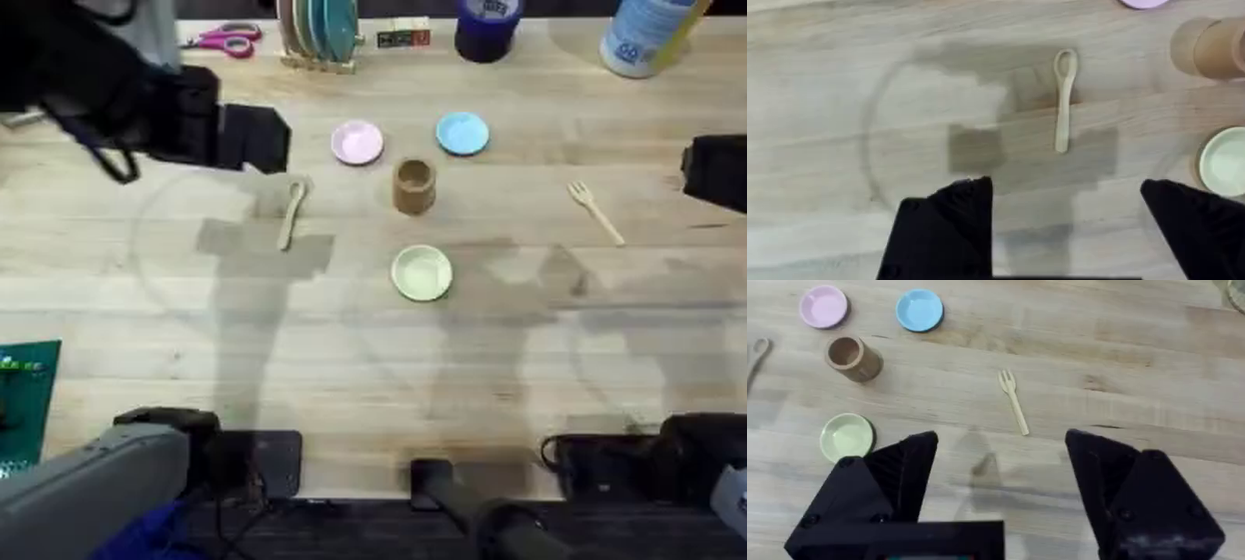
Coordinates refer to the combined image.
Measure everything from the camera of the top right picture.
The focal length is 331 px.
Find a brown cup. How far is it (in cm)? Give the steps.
Location: (1231, 47)
Endpoints: (1238, 18), (1242, 76)
Size in the image = sqrt((1242 - 1238)^2 + (76 - 18)^2) = 58 px
Physical size: about 5.3 cm
Distance = focal length * physical size / size in the image = 331 * 5.3 / 58 = 30.2 cm
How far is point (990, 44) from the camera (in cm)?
35.0
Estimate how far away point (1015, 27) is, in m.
0.347
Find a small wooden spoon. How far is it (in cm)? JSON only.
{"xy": [1063, 97], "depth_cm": 36.2}
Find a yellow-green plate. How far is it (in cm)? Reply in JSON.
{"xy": [1234, 161], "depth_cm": 37.8}
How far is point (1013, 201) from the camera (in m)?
0.386
